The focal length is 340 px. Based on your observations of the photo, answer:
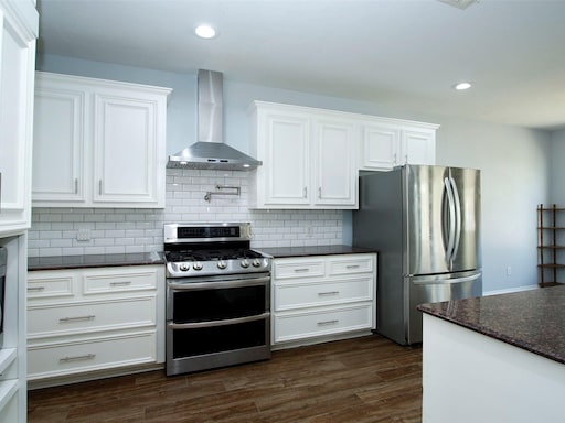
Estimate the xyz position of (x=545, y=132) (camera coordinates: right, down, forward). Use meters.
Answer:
(4.24, -1.27, 5.48)

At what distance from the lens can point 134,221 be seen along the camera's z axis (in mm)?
3089

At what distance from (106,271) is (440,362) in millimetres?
2209

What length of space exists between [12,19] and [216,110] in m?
2.17

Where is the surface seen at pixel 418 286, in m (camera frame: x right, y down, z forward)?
(1.28, 0.71, 3.20)

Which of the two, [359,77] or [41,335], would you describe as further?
[359,77]

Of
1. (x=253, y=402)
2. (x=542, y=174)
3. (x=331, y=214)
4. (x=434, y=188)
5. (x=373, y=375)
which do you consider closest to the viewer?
(x=253, y=402)

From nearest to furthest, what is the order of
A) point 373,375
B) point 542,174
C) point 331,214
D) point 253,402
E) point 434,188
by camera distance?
point 253,402, point 373,375, point 434,188, point 331,214, point 542,174

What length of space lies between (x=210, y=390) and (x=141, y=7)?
2627mm

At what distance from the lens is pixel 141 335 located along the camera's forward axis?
2553mm

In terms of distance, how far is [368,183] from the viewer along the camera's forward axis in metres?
3.64

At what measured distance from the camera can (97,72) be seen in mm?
3008

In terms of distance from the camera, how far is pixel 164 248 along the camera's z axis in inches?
124

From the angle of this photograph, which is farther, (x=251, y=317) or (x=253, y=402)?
(x=251, y=317)

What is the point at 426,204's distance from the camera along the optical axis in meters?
3.23

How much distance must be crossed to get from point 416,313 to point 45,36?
3.87m

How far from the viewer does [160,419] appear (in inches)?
81.3

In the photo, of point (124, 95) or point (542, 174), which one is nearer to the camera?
point (124, 95)

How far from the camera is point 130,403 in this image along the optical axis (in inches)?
87.6

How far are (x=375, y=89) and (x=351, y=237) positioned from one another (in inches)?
66.3

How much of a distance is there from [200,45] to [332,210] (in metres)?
2.20

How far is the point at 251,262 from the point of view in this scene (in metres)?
2.81

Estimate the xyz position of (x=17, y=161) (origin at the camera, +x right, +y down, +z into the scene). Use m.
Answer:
(-0.95, -0.18, 1.21)
